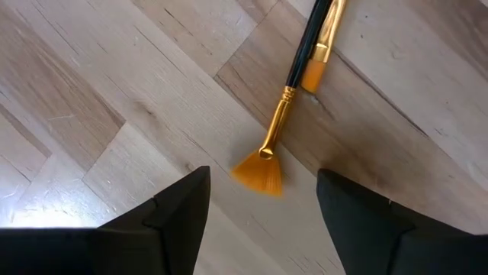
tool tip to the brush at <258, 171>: 0.7 centimeters.
